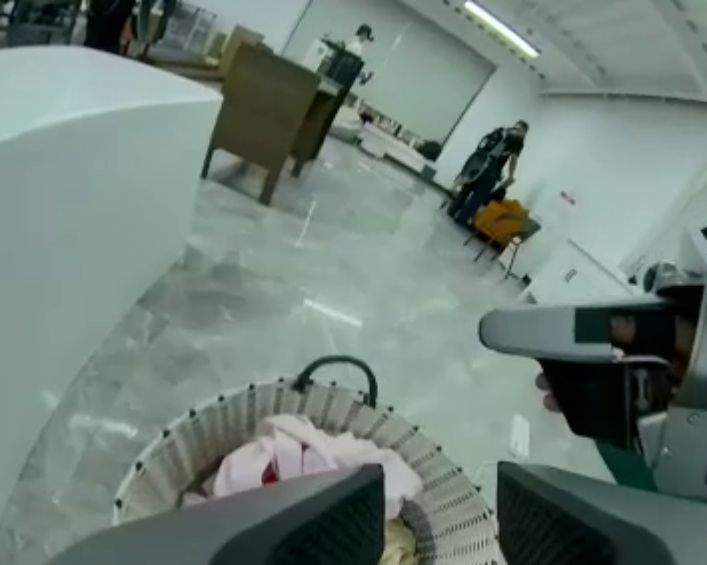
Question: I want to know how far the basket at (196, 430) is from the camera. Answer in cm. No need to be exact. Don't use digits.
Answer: Thirty-five centimetres

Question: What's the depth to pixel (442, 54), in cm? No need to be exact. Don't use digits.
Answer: Four hundred seventy-six centimetres

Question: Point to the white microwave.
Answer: No white microwave in this image

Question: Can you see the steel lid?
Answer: No

